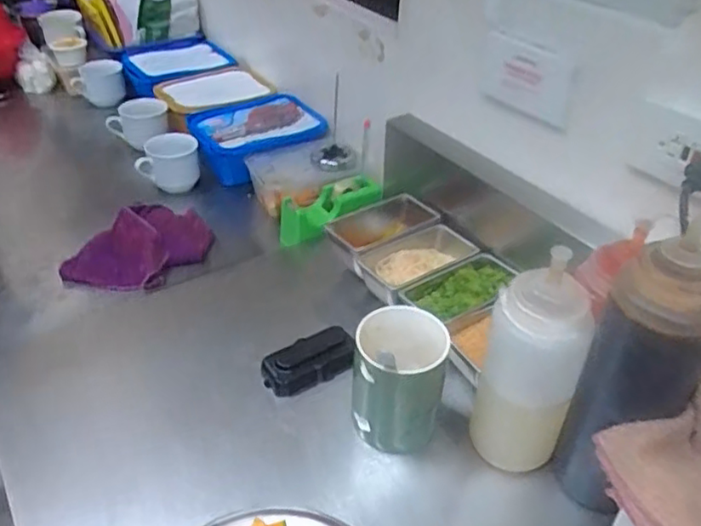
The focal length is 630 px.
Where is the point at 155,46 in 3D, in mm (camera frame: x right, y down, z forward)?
(-394, -437, 1281)

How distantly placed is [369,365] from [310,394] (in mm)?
133

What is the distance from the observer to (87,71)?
1200 mm

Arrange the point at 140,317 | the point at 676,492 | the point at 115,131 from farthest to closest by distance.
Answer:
the point at 115,131 > the point at 140,317 > the point at 676,492

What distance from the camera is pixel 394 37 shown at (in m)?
0.840

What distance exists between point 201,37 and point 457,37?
689 millimetres

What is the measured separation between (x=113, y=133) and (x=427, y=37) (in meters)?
0.660

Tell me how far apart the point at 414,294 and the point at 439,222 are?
14.0 centimetres

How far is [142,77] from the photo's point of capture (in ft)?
3.888

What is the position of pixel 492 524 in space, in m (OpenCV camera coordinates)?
(0.135, 0.248, 0.602)

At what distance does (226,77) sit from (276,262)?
1.585 feet

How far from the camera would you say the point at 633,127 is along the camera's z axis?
571mm

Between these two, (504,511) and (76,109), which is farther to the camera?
(76,109)

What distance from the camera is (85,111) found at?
49.34 inches

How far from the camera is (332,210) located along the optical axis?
88.8cm

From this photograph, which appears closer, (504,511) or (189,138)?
(504,511)

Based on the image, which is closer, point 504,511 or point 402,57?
point 504,511

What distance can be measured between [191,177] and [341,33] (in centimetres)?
34.9

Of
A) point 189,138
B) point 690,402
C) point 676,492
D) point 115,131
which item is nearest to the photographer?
point 676,492

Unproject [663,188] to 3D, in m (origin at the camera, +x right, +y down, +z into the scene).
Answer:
(0.282, -0.067, 0.571)

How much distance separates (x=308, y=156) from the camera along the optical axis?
100.3 cm

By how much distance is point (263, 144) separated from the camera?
100.2 cm

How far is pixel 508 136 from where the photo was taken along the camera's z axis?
0.739 m
